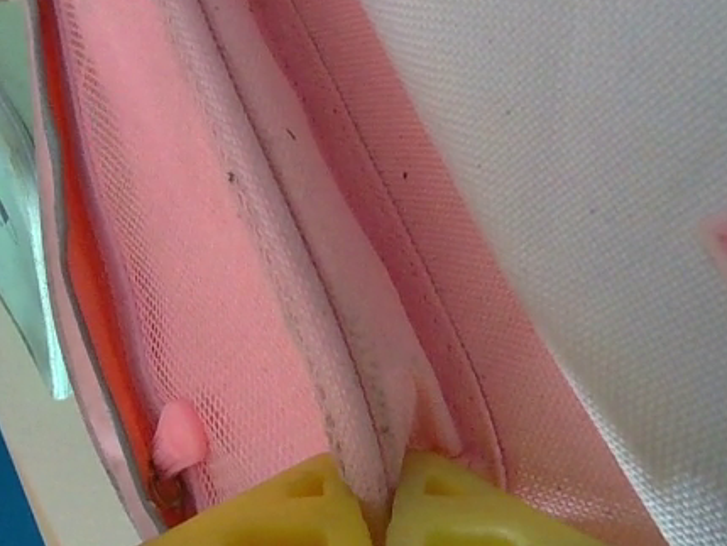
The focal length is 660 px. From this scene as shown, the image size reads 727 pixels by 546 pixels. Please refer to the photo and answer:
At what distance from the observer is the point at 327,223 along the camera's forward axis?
92 mm

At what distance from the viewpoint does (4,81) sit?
403 millimetres

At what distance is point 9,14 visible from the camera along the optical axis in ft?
1.482

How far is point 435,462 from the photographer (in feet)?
0.289

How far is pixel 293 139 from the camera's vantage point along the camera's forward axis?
0.095 m

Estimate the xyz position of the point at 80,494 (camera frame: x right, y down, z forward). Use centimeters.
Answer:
(-26.4, 20.6, 62.1)

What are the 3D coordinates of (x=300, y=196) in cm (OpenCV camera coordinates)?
(-0.9, -1.1, 9.2)

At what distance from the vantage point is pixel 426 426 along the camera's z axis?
0.305 ft

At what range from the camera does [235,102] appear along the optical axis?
3.71 inches

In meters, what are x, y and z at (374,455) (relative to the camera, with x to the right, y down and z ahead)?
(0.001, 0.022, 0.080)

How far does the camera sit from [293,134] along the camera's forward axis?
0.095 meters

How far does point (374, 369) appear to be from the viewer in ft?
0.274
